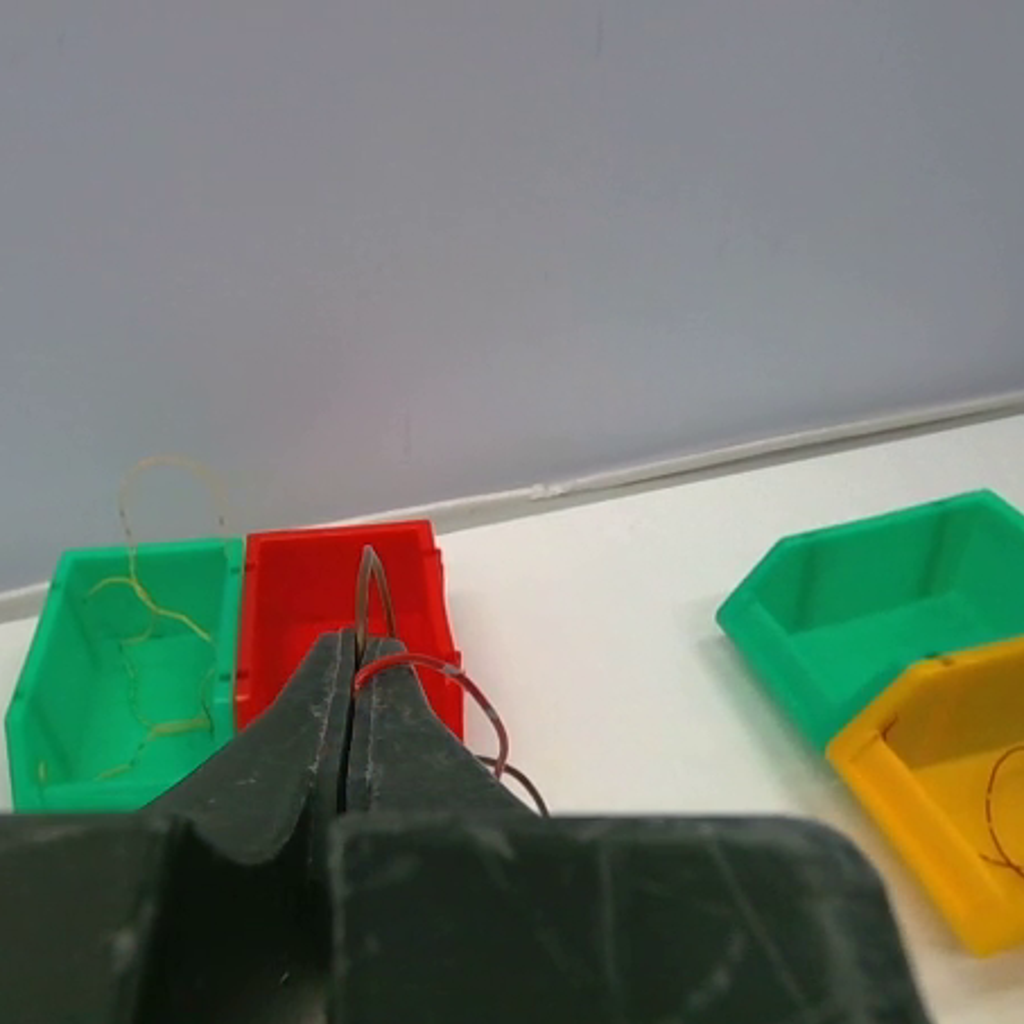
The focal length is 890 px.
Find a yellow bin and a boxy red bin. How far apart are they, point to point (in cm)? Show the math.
Yellow bin: at (982, 758), depth: about 49.0 cm
Boxy red bin: at (297, 597), depth: about 58.9 cm
Offset across the image: about 40.3 cm
Depth offset = 58.9 - 49.0 = 9.9 cm
Total distance = sqrt(offset across the image^2 + depth offset^2) = sqrt(40.3^2 + 9.9^2) = 41.5 cm
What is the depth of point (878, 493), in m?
0.69
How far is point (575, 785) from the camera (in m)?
0.50
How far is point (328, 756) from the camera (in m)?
0.09
